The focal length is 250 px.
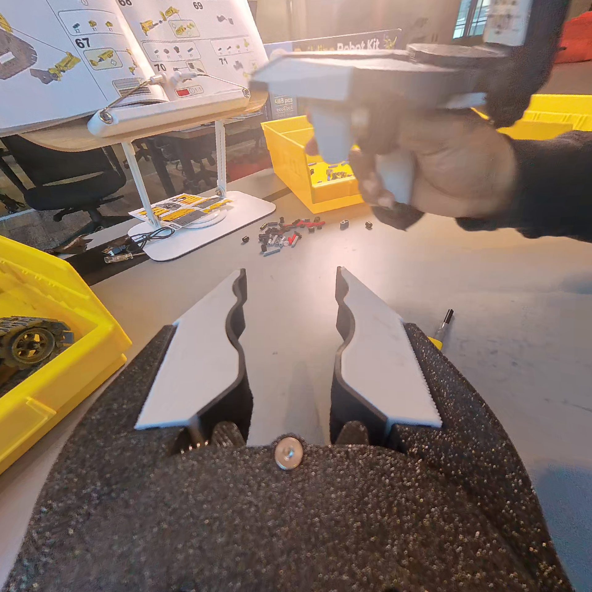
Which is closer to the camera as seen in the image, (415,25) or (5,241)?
(5,241)

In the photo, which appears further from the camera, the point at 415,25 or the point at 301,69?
the point at 415,25

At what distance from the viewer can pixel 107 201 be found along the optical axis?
5.618ft

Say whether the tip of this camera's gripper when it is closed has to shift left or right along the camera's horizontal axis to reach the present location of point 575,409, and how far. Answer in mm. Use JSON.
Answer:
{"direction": "right", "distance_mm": 186}

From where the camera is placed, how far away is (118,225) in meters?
0.46

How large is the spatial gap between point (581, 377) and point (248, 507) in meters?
0.26

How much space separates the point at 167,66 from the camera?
297mm

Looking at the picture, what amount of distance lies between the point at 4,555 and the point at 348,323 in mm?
230

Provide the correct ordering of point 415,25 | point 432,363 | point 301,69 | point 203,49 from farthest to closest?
point 415,25 > point 203,49 > point 301,69 > point 432,363

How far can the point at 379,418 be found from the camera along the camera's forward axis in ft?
0.21

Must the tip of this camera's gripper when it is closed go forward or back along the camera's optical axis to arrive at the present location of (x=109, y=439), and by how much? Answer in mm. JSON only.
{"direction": "back", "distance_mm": 95}

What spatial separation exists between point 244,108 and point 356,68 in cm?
29.9

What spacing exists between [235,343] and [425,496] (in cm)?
6.7

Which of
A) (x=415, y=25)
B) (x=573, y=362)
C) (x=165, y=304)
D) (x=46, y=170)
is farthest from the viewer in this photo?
(x=46, y=170)

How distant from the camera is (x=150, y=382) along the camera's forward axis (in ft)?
0.23

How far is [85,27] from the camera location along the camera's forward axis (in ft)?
0.78

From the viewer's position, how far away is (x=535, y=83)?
161 mm

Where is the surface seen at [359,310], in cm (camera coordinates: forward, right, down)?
(10.1, 2.6, 0.6)

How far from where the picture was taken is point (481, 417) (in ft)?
0.21

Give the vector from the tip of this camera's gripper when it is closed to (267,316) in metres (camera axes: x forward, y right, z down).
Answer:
(0.103, -0.029, 0.035)

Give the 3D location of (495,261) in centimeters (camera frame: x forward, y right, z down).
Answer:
(28.4, 22.8, -4.0)

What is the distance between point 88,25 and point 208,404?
381 mm

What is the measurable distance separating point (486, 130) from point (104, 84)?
13.65 inches

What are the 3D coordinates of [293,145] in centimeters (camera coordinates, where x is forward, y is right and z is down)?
(37.7, -0.4, -22.8)

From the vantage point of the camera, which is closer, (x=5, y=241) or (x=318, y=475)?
(x=318, y=475)

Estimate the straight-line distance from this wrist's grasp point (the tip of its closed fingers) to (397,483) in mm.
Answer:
118

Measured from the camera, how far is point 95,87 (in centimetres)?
24.6
